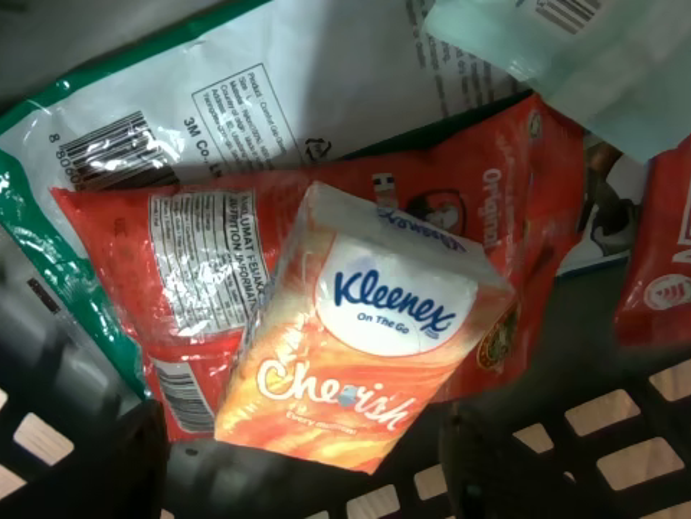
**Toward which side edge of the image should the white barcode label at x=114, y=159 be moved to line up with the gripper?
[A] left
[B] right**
[B]

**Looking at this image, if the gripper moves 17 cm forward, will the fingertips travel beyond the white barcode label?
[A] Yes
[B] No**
[A]

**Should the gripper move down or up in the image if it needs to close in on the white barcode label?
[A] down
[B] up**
[B]

